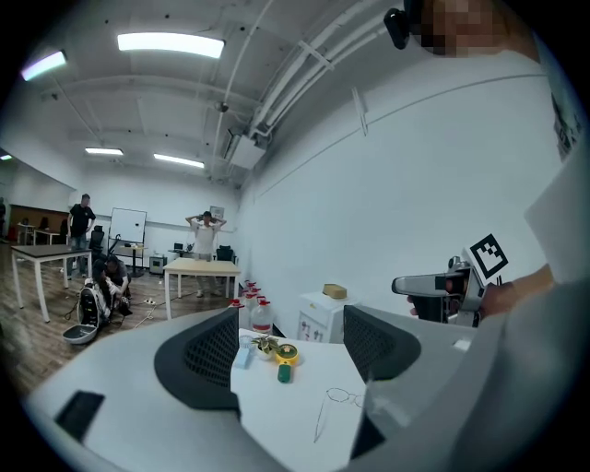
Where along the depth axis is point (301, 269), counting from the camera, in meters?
1.421 m
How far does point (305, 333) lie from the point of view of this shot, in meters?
0.801 m
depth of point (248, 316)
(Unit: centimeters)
147.2 cm
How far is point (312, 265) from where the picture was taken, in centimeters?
129.0 cm
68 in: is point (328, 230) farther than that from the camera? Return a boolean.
False
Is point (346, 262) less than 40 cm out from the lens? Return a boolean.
False
